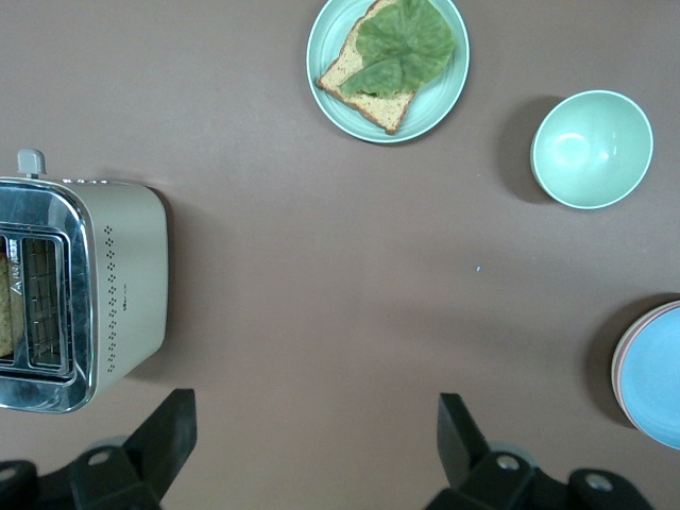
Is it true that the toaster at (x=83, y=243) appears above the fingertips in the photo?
Yes.

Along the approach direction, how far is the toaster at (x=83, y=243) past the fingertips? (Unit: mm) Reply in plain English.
Roughly 248mm.

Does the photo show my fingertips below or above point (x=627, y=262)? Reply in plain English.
In the photo, the fingertips are below point (x=627, y=262).

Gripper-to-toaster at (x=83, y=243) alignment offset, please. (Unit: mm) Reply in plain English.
Needs 249mm to the left and 56mm up to point at the toaster at (x=83, y=243).

